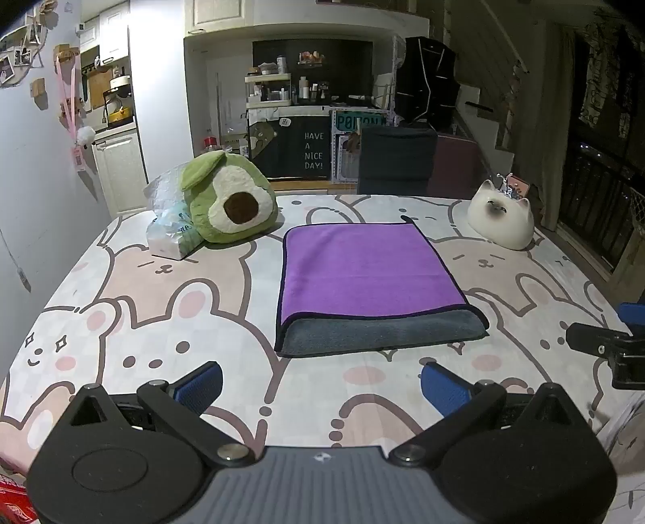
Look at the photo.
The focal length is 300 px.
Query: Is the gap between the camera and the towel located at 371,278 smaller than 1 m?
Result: yes
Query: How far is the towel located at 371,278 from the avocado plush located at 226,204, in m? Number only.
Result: 0.299
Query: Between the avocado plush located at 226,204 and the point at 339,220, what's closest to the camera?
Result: avocado plush located at 226,204
